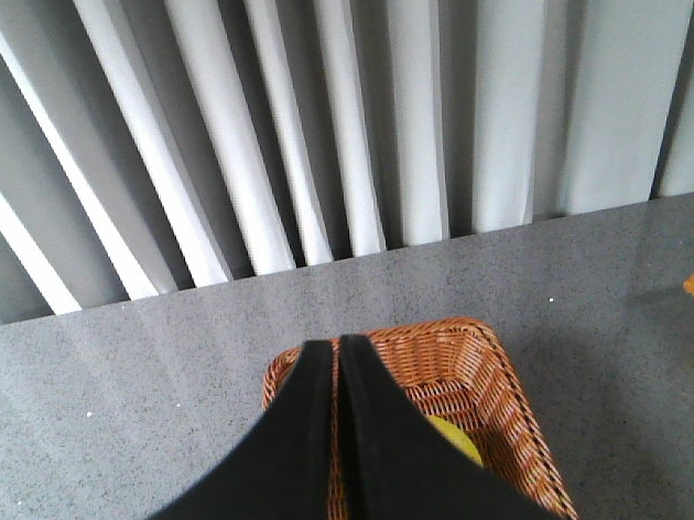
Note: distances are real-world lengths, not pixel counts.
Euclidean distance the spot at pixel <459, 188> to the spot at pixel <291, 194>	0.241 meters
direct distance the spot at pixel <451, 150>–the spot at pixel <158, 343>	0.468 meters
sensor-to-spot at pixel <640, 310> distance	0.640 meters
